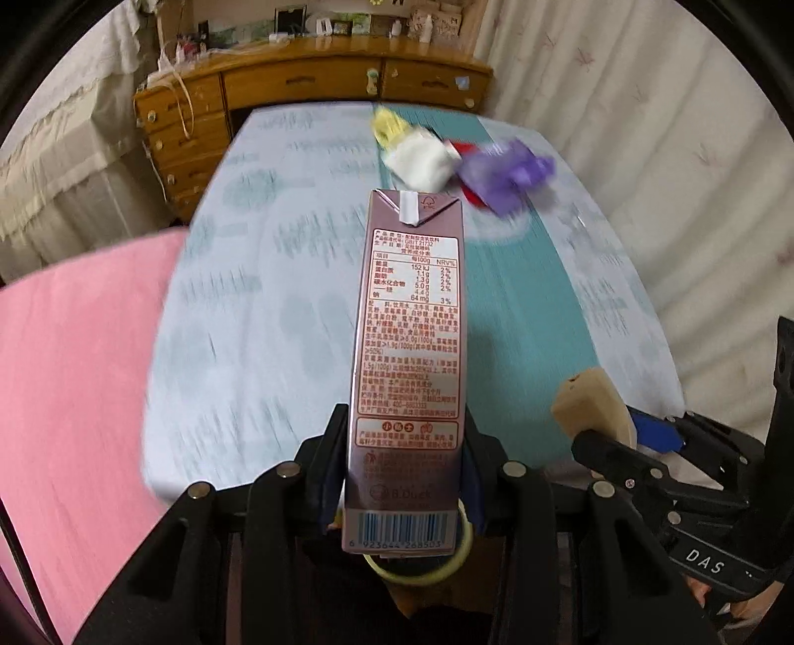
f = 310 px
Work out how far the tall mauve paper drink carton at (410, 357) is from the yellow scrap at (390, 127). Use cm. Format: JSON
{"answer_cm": 41.8}
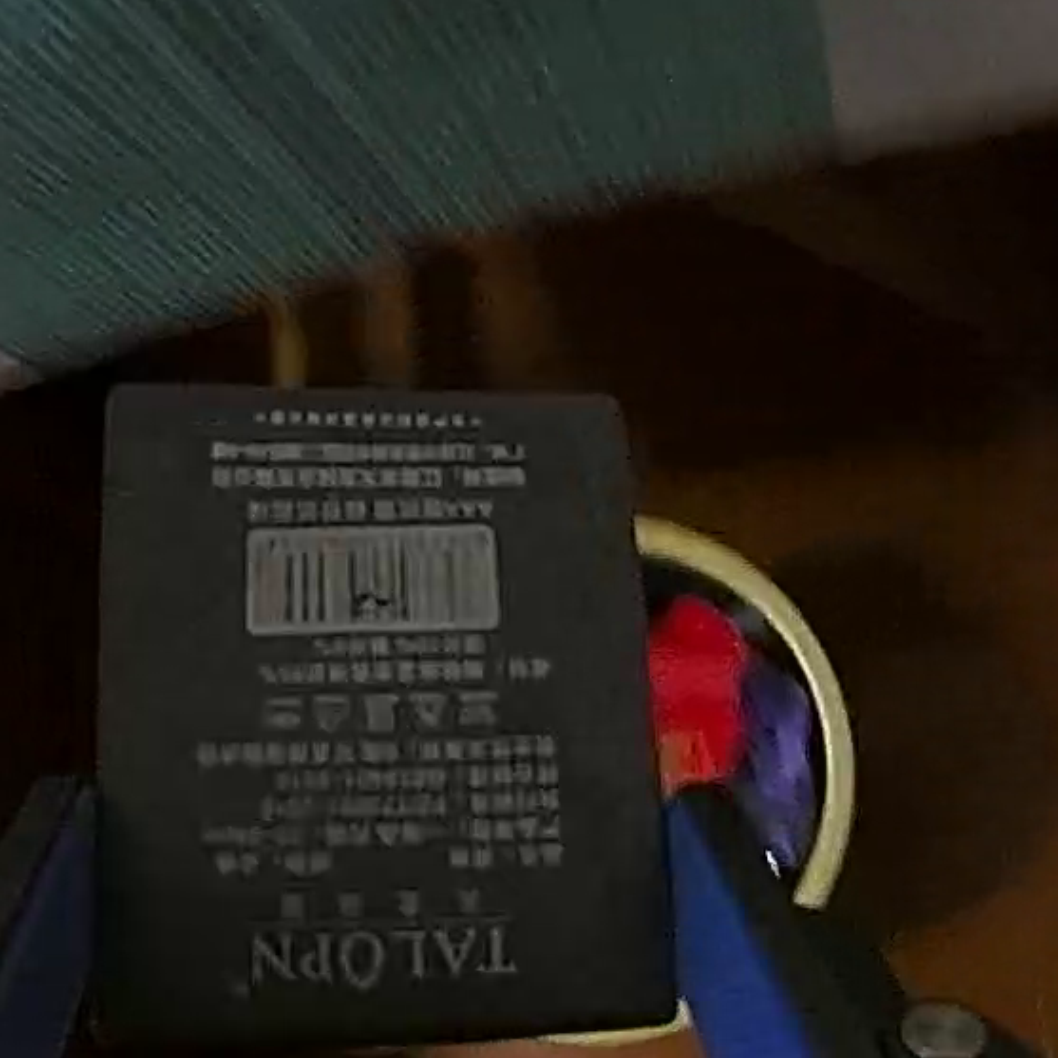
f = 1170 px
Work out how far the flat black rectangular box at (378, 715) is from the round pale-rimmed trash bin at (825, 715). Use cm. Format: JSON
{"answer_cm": 40.2}
